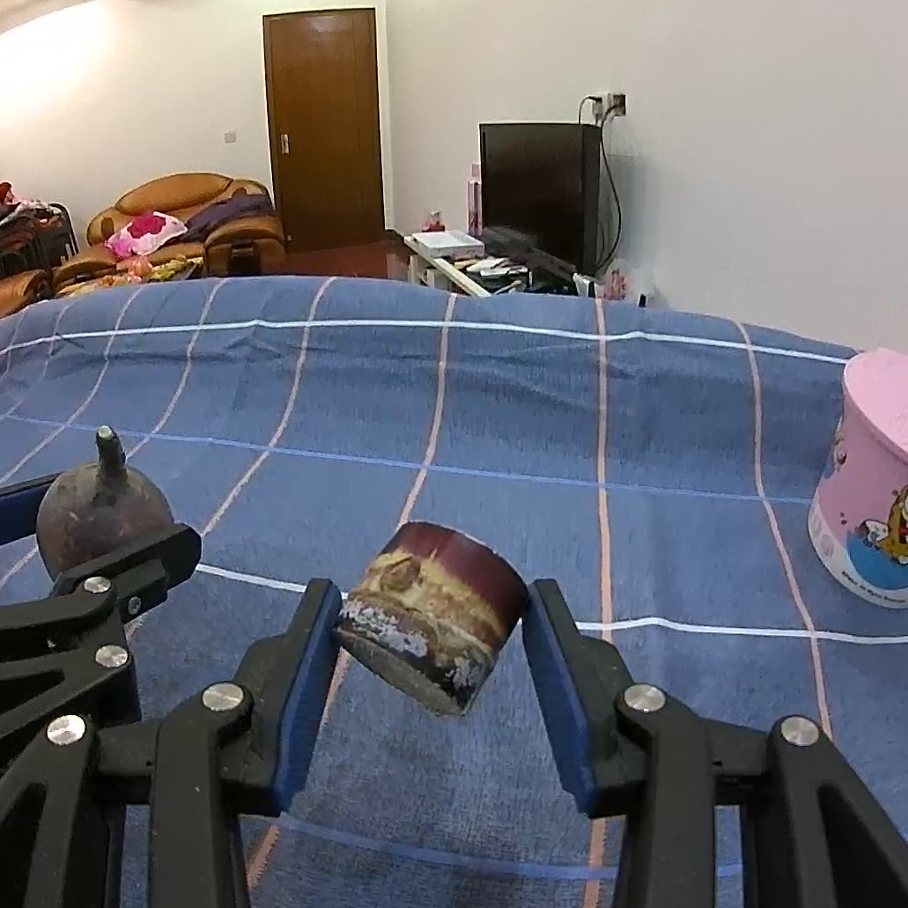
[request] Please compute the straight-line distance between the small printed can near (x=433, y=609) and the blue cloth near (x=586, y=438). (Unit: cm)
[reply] 20.0 cm.
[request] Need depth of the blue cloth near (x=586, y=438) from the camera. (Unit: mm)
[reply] 277 mm.
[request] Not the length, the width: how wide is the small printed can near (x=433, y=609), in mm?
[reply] 31 mm.
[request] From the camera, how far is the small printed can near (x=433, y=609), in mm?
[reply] 98 mm.
